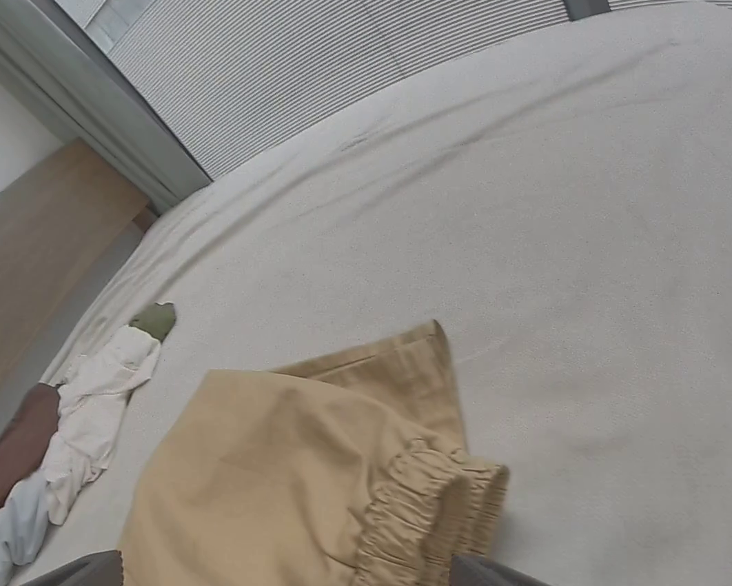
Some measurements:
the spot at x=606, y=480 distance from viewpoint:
0.14 m.
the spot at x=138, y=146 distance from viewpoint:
1.11 m.
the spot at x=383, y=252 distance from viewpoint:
0.35 m.
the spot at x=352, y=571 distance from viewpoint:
0.12 m.
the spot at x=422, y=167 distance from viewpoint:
0.44 m.
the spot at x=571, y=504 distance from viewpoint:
0.13 m.
